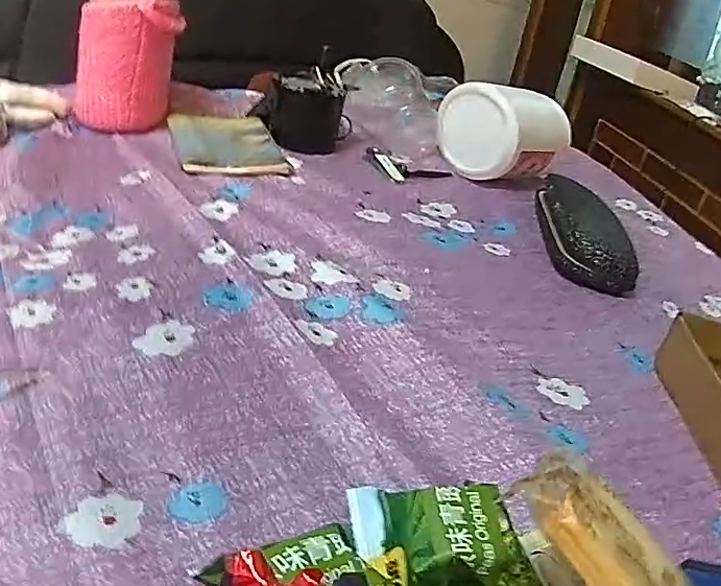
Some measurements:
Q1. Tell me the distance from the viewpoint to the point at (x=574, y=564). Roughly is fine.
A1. 13cm

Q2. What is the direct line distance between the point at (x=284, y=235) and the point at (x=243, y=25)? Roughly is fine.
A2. 120cm

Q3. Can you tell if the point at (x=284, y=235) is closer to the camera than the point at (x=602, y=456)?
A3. no

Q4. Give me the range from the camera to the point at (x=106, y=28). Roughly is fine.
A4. 45cm

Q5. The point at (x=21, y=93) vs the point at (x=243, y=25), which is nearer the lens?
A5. the point at (x=21, y=93)

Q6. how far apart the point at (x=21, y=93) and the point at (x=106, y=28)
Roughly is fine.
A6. 10cm

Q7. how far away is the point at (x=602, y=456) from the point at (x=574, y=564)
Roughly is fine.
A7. 15cm

